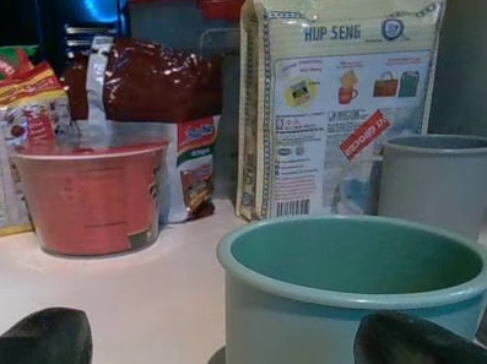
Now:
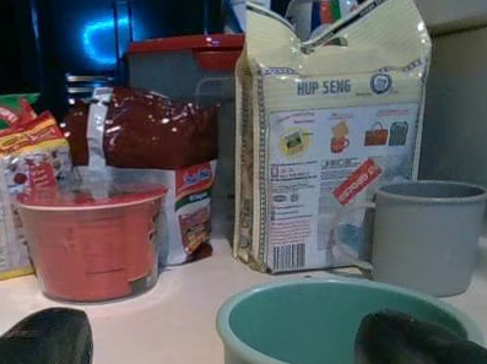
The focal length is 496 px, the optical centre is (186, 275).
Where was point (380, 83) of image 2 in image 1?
[392, 29]
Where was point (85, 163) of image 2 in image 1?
[84, 117]
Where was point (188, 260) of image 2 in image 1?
[189, 218]
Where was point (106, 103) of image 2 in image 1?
[106, 53]
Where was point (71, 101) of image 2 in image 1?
[70, 54]
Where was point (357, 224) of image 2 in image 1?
[364, 180]
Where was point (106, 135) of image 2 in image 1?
[106, 87]
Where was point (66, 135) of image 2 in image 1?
[65, 88]
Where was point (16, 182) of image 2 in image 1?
[14, 134]
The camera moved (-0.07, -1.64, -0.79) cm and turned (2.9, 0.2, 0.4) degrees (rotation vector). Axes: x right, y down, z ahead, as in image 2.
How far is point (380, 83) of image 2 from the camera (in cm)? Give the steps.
In image 1: (392, 29)
Lens distortion: small
Corrected for the turn = (392, 29) rotated by (-2.9, -0.2, -0.4) degrees = (384, 58)
Parallax in y = 58 - 83 = -25 px
Pixels from centre = 58 - 275 = -217 px
Depth = (focal length × move down - pixels from centre × move ahead) / parallax = (496 × (-1.64) - (-217) × (-0.79)) / (-25) = (-813.44 - 171.43) / (-25) = -984.87 / (-25) = 39.4 cm
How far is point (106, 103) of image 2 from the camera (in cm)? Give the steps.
In image 1: (106, 53)
Lens distortion: small
Corrected for the turn = (106, 53) rotated by (-2.9, -0.2, -0.4) degrees = (104, 83)
Parallax in y = 83 - 103 = -20 px
Pixels from centre = 83 - 275 = -192 px
Depth = (focal length × move down - pixels from centre × move ahead) / parallax = (496 × (-1.64) - (-192) × (-0.79)) / (-20) = (-813.44 - 151.68) / (-20) = -965.12 / (-20) = 48.3 cm
